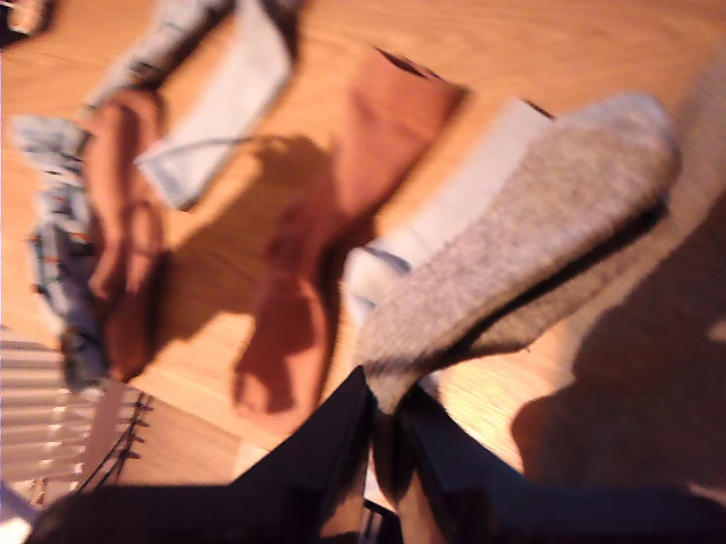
Which one's further back, the pale sock near (228, 102) or point (684, 260)? Return JSON. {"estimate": "pale sock near (228, 102)"}
Which one's further back, the salmon sock near (126, 227) or the grey sock near (533, 217)? Return JSON. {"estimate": "salmon sock"}
Which one's further back, point (486, 275) or point (505, 498)? Return JSON. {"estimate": "point (486, 275)"}
